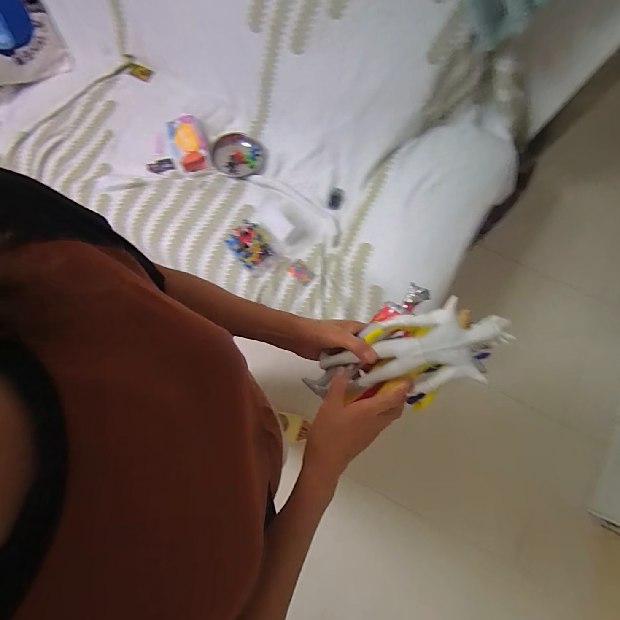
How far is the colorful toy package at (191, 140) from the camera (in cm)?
115.8
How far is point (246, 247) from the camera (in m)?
1.062
